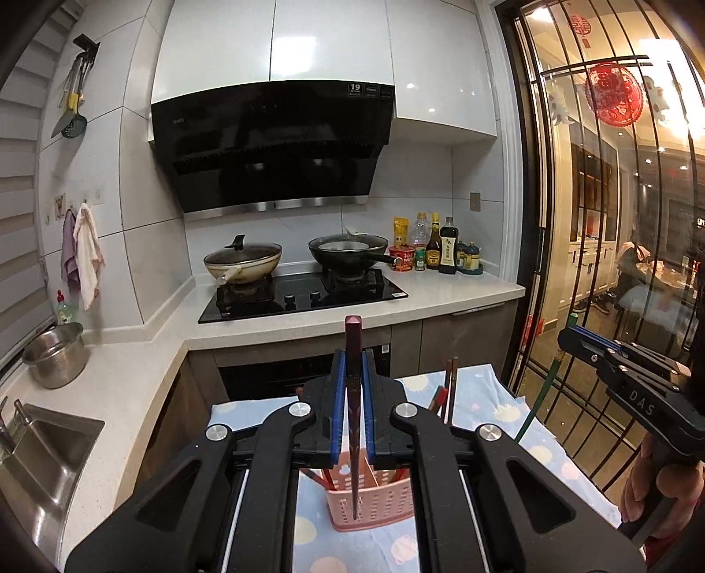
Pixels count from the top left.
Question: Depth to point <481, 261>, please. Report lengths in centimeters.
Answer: around 127.4 cm

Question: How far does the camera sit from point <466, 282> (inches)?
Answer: around 44.3 in

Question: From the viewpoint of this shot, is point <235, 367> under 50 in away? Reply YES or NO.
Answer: YES

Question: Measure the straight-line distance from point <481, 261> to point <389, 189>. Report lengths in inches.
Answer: around 23.9 in

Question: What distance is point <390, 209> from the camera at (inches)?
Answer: around 54.5 in

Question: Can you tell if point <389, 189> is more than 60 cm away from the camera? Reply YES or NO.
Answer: YES

